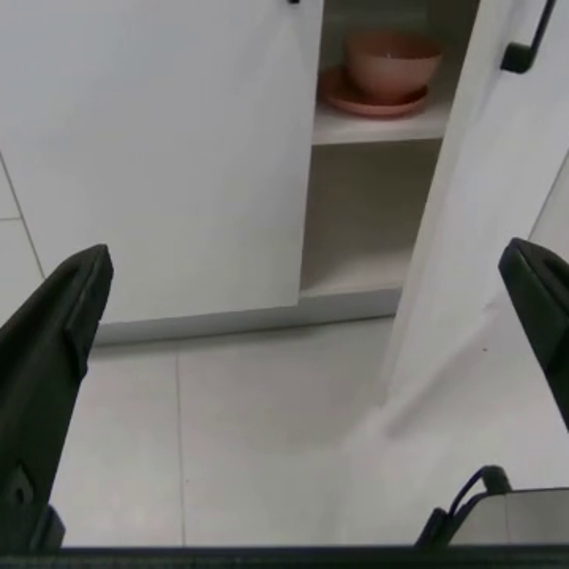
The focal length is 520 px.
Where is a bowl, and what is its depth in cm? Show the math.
Location: (392, 68)
Opposite edges: (346, 66), (437, 66)
Size in the image = 437 − 346 = 91 px
Physical size ≈ 12.4 cm
Depth = focal length × physical size / size in the image = 520 × 12.4 / 91 = 70.9 cm
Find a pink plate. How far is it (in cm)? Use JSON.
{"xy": [335, 89], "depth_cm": 75.8}
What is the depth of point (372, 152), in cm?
113.3
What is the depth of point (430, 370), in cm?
89.7
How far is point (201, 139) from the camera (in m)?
0.650
